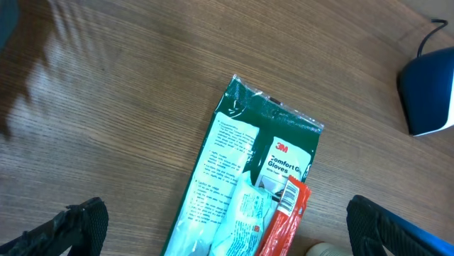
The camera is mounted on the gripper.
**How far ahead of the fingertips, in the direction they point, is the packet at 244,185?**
113 millimeters

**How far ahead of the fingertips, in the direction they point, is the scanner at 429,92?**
248 millimeters

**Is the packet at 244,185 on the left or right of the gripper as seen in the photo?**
Right

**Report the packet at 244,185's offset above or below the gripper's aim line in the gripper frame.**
Down: 82 millimeters

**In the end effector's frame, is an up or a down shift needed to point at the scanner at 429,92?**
Down

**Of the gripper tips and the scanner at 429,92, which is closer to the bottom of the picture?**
The gripper tips

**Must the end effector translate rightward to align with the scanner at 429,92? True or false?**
True

